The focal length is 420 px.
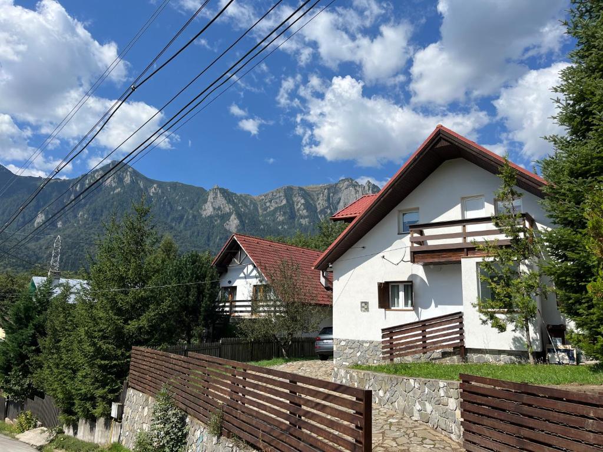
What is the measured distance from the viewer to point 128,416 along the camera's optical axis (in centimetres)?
1323

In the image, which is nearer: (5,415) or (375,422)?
(375,422)

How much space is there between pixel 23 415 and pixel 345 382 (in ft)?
64.9

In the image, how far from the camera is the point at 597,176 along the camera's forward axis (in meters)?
8.87

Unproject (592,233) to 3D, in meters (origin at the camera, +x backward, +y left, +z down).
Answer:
(-7.46, -5.19, 0.14)

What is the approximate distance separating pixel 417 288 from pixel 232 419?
31.6ft

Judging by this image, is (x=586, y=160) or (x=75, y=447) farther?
(x=75, y=447)

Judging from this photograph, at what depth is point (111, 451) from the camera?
42.7 feet

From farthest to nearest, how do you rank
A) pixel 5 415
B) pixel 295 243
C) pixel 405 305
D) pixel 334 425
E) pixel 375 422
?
pixel 295 243, pixel 5 415, pixel 405 305, pixel 375 422, pixel 334 425

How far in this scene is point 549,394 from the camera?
15.6 ft

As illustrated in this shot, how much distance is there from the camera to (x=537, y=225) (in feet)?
42.8

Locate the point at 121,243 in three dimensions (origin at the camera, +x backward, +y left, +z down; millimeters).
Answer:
(-16188, 6977, 694)

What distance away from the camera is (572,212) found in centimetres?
899

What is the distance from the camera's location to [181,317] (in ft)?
72.5

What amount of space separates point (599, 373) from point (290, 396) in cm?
620

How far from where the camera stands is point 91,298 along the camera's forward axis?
15609 millimetres

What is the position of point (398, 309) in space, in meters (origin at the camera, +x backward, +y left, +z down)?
(-15.80, -3.66, 3.14)

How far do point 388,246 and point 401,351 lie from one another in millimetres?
4081

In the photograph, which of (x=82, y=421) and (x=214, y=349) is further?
(x=214, y=349)

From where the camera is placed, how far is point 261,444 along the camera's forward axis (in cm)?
663

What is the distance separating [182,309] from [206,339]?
2.31 m

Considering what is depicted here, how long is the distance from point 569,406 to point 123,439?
1304 centimetres

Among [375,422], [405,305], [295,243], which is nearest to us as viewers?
[375,422]
